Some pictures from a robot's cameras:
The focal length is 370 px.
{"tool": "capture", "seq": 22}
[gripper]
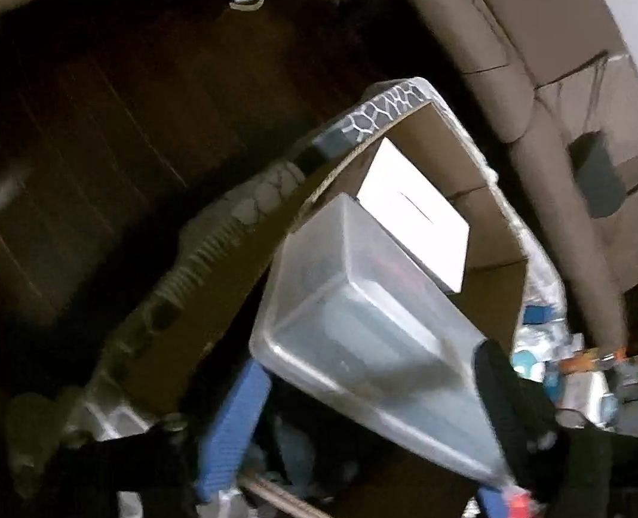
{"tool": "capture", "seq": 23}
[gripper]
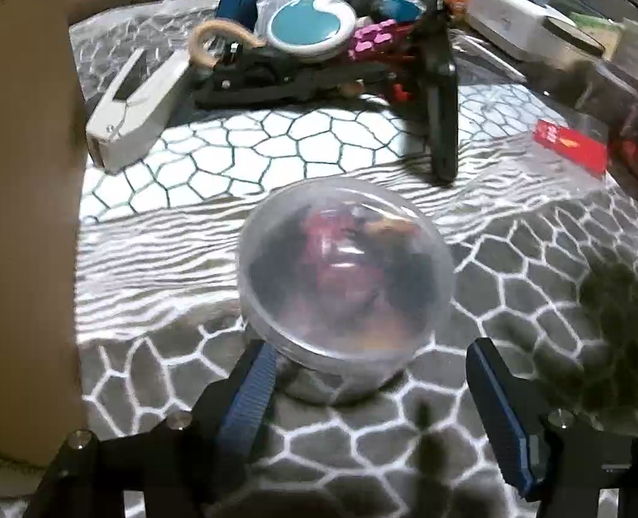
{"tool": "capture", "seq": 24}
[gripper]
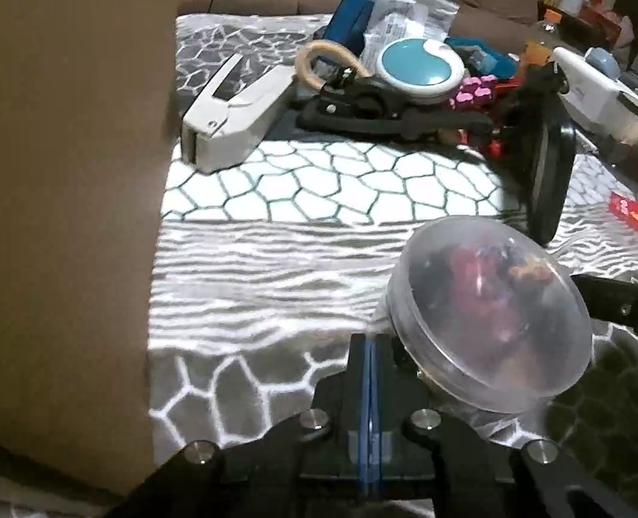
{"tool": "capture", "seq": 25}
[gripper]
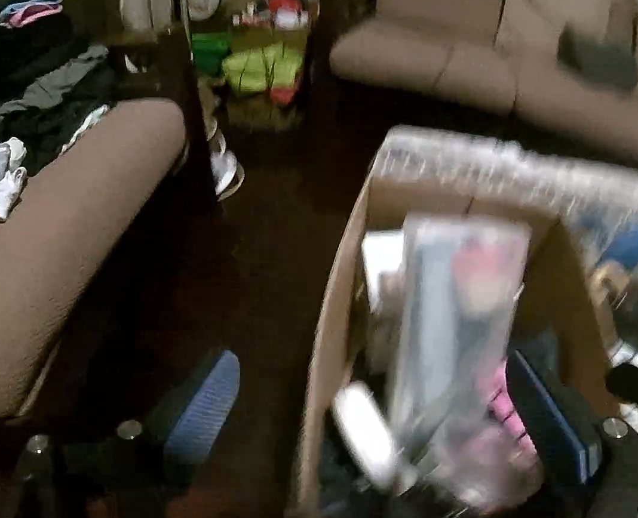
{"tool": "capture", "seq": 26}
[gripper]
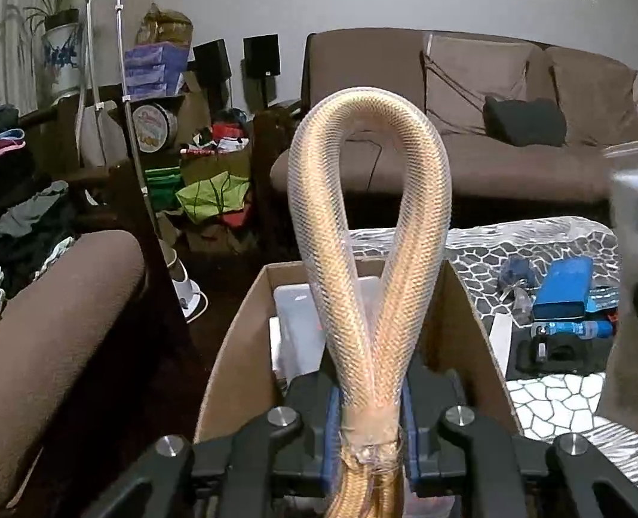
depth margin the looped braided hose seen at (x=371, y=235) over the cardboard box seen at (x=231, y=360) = 42.6 cm
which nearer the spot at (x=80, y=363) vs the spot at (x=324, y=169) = the spot at (x=324, y=169)
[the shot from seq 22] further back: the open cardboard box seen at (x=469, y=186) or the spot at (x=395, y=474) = the open cardboard box seen at (x=469, y=186)
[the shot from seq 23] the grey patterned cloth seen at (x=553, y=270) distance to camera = 21.1 cm
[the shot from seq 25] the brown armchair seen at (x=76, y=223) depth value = 49.5 cm
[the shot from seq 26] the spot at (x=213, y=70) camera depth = 162.4 cm
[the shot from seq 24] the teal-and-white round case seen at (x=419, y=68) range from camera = 27.6 cm
